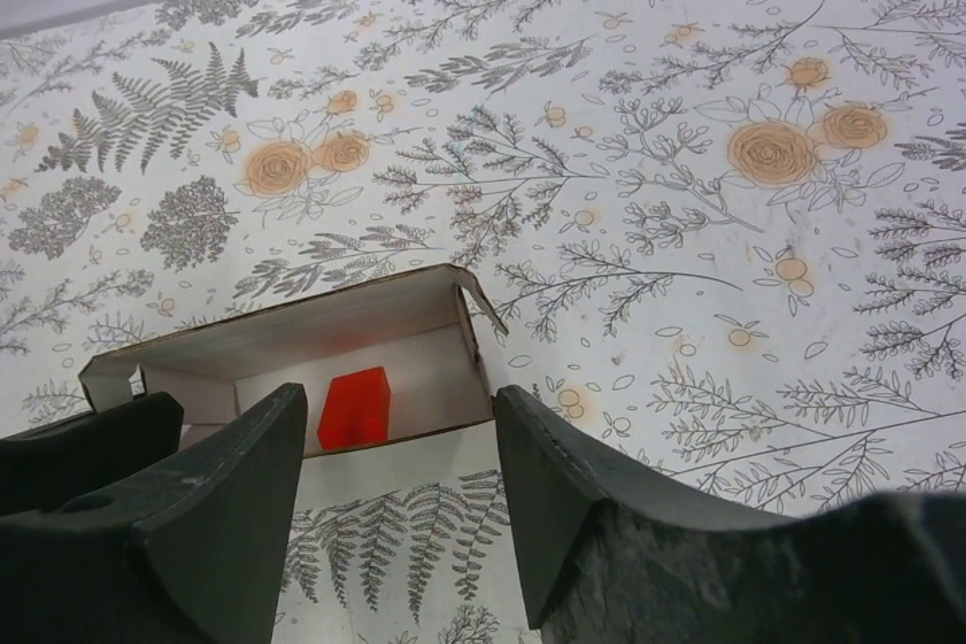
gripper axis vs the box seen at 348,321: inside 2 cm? no
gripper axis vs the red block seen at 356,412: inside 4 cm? no
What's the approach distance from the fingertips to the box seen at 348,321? 60 mm along the approach axis.
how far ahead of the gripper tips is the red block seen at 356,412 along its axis Still 42 mm.
